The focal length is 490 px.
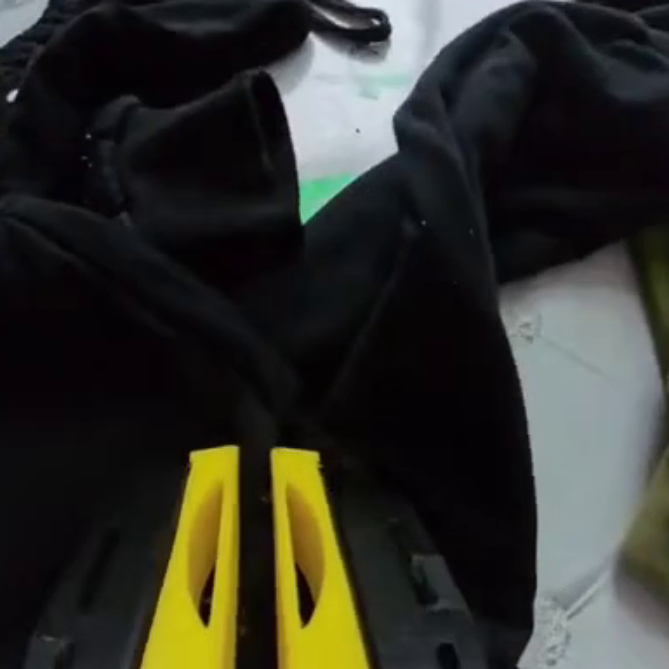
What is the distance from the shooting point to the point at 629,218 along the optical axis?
21.7 cm

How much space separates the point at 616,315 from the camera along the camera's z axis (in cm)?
21.4

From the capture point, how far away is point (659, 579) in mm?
160

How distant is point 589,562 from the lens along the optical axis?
0.173m

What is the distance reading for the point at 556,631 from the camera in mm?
162

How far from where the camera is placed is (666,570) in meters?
0.155

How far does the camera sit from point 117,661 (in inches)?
2.17

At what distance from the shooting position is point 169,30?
22.7 cm

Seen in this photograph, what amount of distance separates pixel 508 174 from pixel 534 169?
0.015 metres

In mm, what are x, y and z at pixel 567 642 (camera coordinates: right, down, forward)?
(101, 114, 161)

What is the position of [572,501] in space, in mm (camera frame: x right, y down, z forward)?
(100, 61, 182)

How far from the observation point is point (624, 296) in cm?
21.8

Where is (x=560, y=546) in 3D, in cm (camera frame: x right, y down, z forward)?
(9.4, 7.8, 17.5)
